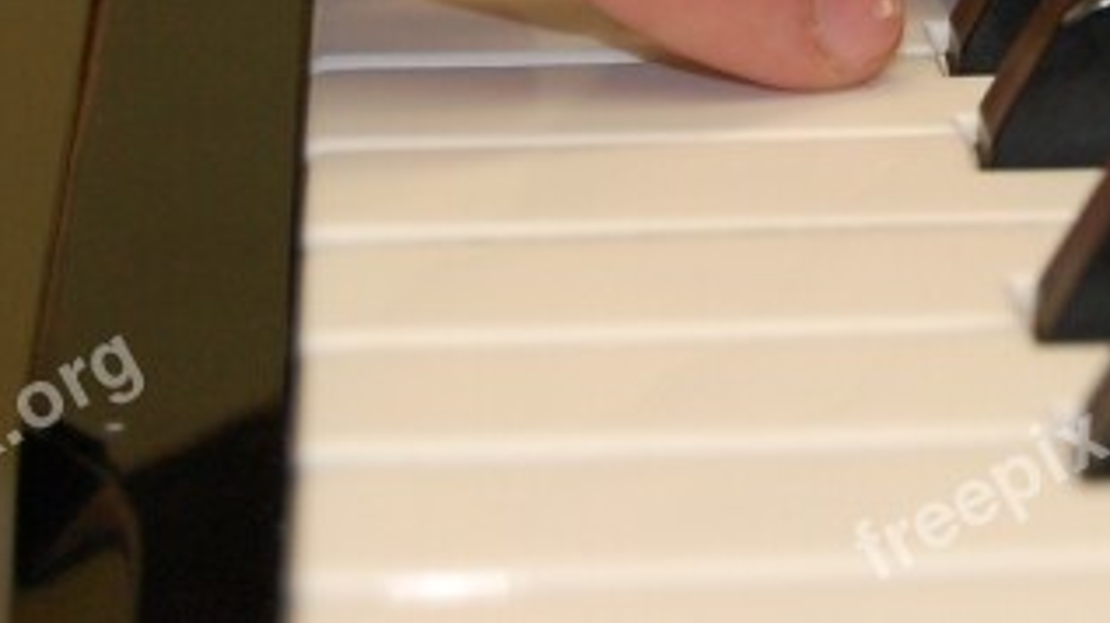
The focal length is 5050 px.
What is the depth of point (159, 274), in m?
0.331
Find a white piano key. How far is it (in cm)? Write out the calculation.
Location: (691, 400)
Opposite edges: (299, 414), (1097, 379)
Apparent size = √((1097 - 299)² + (414 - 379)²) = 799 px
Actual size ≈ 5.0 cm
Depth = focal length · actual size / apparent size = 5050 · 5.0 / 799 = 31.6 cm
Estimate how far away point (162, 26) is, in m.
0.369
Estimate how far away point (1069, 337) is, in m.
0.325
